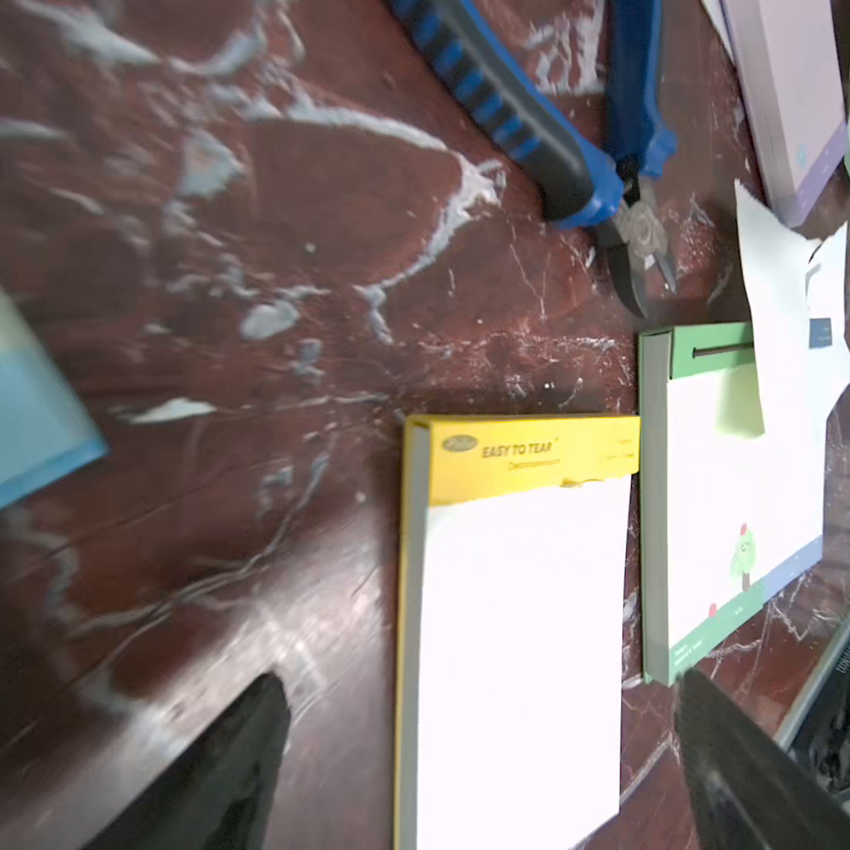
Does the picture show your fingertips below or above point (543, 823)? Above.
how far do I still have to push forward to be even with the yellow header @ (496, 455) 55 mm.
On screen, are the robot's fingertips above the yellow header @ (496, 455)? No.
